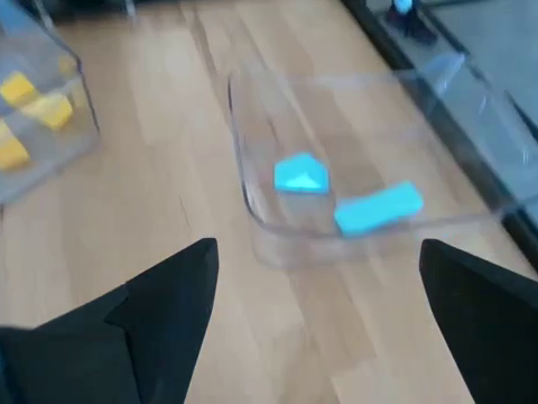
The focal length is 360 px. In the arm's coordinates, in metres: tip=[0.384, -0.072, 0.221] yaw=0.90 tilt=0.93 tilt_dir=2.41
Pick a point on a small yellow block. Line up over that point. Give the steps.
Small yellow block: pixel (8, 155)
Spot straight below the gripper: (270, 367)
Offset right in the picture ≈ -0.231 m
Offset up in the picture ≈ 0.153 m
Picture right, in the arm's axes = (cos(yaw), sin(yaw)) = (cos(0.90), sin(0.90)) = (0.622, 0.783)
Picture up, in the arm's axes = (-sin(yaw), cos(yaw)) = (-0.783, 0.622)
Move = offset right × picture right + offset up × picture up = -0.231 × (0.622, 0.783) + 0.153 × (-0.783, 0.622) = (-0.263, -0.086) m
New position = tip + move = (0.384, -0.072) + (-0.263, -0.086) = (0.121, -0.158) m
Distance to move = √((-0.263)² + (-0.086)²) = 0.277 m
Lined up to begin with (within 0.02 m)? 0.277 ≥ 0.02, so no
